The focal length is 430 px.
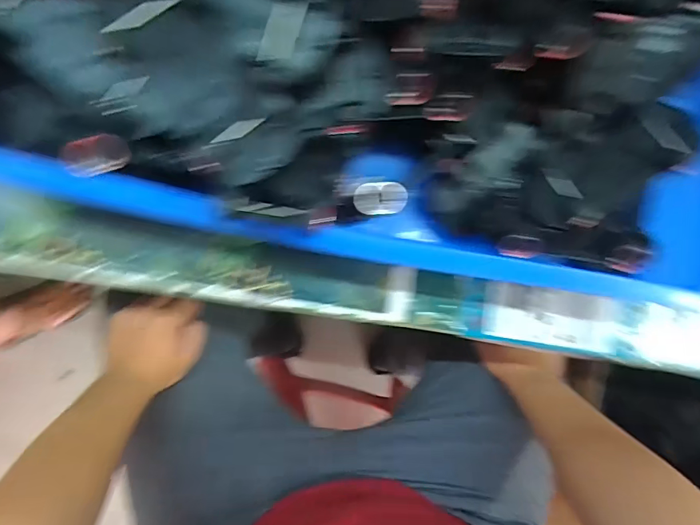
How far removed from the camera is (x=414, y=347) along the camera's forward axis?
757 millimetres

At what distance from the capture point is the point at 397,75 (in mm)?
255

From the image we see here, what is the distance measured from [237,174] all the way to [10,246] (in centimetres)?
20.4

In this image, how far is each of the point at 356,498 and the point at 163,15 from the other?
0.404 metres

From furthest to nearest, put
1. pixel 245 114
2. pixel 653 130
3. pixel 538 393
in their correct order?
pixel 538 393 > pixel 653 130 > pixel 245 114

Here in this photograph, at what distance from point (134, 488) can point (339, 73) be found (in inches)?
18.94

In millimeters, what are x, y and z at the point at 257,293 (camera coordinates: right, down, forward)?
(-73, 24, 342)

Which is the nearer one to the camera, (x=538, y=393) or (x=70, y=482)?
(x=70, y=482)

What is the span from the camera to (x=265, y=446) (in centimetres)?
43.8

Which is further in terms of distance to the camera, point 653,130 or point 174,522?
point 174,522

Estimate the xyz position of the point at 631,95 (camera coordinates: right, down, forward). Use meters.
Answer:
(0.201, -0.120, 0.308)

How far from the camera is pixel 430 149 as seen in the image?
1.031 ft

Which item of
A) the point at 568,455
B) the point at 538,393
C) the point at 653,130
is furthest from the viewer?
the point at 538,393

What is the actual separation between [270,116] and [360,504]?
33.4 cm

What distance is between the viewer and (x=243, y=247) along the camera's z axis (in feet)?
1.131

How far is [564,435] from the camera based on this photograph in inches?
16.31

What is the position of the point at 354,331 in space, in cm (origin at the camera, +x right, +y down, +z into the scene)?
(1.1, 16.2, 100.6)

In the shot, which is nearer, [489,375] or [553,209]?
[553,209]

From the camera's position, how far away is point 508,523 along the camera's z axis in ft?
1.504

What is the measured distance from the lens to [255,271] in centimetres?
34.3

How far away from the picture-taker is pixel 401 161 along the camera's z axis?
32.9 centimetres

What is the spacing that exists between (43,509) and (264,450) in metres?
0.185

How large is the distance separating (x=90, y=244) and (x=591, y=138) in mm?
391
